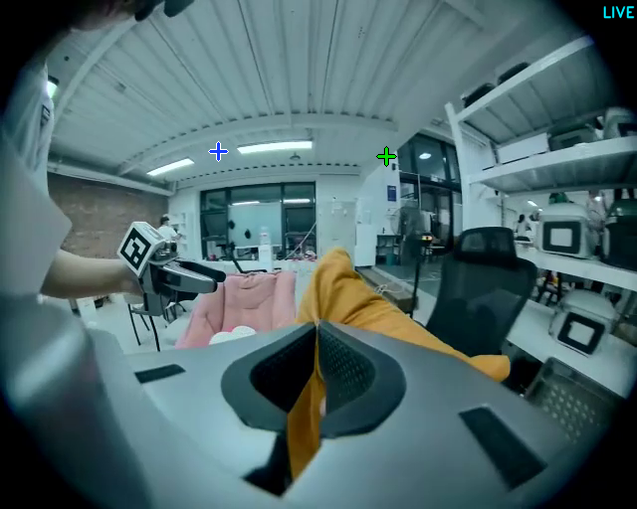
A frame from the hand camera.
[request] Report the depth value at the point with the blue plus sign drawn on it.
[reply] 2.39 m
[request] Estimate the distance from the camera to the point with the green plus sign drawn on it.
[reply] 2.52 m
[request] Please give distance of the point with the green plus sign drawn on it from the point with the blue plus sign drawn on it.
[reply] 3.36 m
